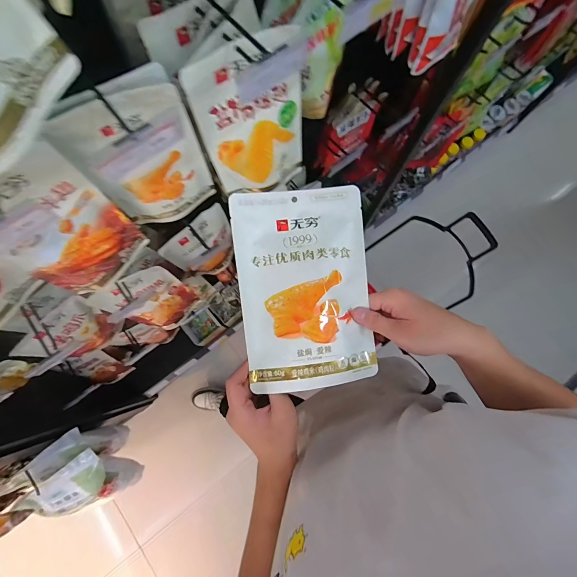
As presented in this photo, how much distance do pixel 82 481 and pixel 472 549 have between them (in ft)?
3.407

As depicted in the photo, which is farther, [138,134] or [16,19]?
[138,134]

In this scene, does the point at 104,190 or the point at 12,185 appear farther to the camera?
the point at 104,190

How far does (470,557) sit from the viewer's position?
18.6 cm

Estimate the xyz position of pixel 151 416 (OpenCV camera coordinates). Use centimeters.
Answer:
(-72.6, 67.9, 161.5)

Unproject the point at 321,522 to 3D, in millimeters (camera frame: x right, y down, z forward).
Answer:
(28, 197, 256)

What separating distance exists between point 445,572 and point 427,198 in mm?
2005

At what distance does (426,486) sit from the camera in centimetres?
23.5

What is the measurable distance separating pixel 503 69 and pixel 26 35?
1.606 metres

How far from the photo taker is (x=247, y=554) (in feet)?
1.242

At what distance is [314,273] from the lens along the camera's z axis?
38.1 cm

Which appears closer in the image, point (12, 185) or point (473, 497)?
point (473, 497)

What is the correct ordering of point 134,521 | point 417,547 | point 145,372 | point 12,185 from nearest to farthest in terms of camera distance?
point 417,547 < point 12,185 < point 145,372 < point 134,521

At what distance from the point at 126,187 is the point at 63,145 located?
116 mm

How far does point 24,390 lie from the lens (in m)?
0.859

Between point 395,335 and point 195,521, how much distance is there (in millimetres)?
1809

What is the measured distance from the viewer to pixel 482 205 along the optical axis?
1947 mm

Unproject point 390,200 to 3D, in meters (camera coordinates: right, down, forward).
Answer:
(0.478, -0.416, 1.431)

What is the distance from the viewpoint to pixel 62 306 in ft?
2.176

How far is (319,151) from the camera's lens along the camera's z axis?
96.9cm

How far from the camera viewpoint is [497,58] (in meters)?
0.960

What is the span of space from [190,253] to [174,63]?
426mm

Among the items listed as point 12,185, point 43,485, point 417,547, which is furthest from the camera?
point 43,485
